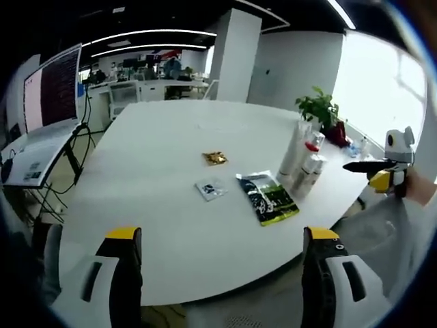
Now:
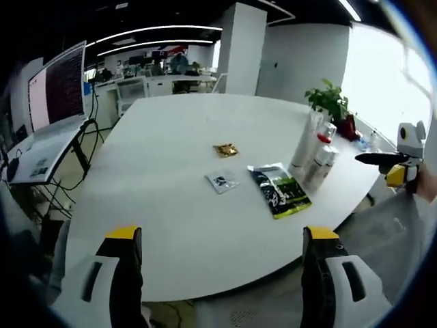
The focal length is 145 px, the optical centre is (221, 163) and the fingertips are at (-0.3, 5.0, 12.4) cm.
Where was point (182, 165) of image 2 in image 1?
[172, 172]
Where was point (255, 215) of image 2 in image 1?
[242, 222]
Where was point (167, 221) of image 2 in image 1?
[158, 226]
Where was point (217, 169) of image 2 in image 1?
[206, 176]
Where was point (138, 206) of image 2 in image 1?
[130, 211]
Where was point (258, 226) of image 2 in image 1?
[246, 233]
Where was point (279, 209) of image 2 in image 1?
[266, 216]
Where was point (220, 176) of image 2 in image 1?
[208, 184]
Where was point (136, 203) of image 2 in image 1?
[128, 208]
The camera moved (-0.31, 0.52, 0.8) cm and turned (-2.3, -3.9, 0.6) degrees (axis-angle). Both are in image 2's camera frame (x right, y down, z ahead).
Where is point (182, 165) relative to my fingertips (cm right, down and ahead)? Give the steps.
In image 1: (172, 172)
Lens distortion: small
With the camera's turn undone = (172, 172) rotated by (2.3, 3.9, -0.6) degrees = (183, 166)
Parallax in x = 183 − 182 = 1 px, too small to triangulate
Estimated depth ≈ 36.1 cm
Right of the camera ≈ -9.9 cm
Down from the camera ≈ 0.6 cm
Offset = (right, down, depth) − fingertips = (-9.9, 0.6, 36.1) − (-0.3, 5.0, 12.4) = (-9.6, -4.4, 23.7) cm
Would the fingertips close on that exact spot? no
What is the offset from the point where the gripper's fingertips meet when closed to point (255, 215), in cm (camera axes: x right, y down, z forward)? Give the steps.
In image 1: (242, 222)
Lens distortion: small
With the camera's turn undone = (242, 222) rotated by (2.3, 3.9, -0.6) degrees = (252, 216)
Parallax in x = 252 − 255 = -3 px, too small to triangulate
Estimated depth ≈ 26.5 cm
Right of the camera ≈ 6.6 cm
Down from the camera ≈ 10.3 cm
Offset = (right, down, depth) − fingertips = (6.6, 10.3, 26.5) − (-0.3, 5.0, 12.4) = (6.9, 5.3, 14.1) cm
Would the fingertips close on that exact spot? no
